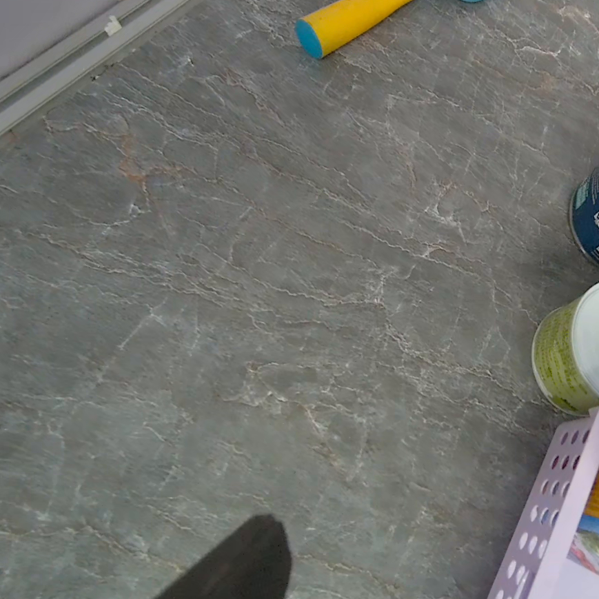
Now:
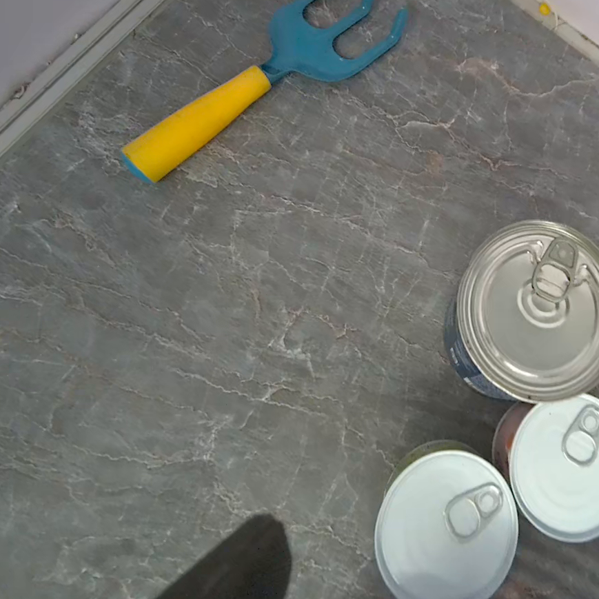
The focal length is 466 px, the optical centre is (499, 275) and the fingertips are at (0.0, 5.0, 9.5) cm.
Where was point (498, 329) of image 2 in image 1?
out of view
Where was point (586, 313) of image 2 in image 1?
out of view
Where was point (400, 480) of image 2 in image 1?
[581, 304]
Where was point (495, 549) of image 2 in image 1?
out of view
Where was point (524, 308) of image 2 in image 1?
out of view
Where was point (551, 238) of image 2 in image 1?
out of view
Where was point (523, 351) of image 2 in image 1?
out of view
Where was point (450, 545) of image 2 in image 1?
out of view
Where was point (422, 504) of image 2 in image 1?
out of view
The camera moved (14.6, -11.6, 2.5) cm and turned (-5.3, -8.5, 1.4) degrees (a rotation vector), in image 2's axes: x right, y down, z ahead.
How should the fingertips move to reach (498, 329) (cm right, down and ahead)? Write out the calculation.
In image 1: out of view, so can't triangulate
Depth by eye ≈ 22.5 cm
Right of the camera ≈ -0.1 cm
Down from the camera ≈ 2.4 cm
Offset = (right, down, depth) − fingertips = (-0.1, 2.4, 22.5) − (0.0, 5.0, 9.5) = (-0.1, -2.6, 13.0) cm
Between the fingers? no
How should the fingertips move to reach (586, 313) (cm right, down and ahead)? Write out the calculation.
In image 1: out of view, so can't triangulate
Depth by eye ≈ 23.5 cm
Right of the camera = (x − centre x) × depth / focal length = (586 − 499) × 23.5 / 466 = 4.4 cm
Down from the camera = (y − centre y) × depth / focal length = (313 − 275) × 23.5 / 466 = 1.9 cm
Offset = (right, down, depth) − fingertips = (4.4, 1.9, 23.5) − (0.0, 5.0, 9.5) = (4.4, -3.1, 14.0) cm
Between the fingers? no
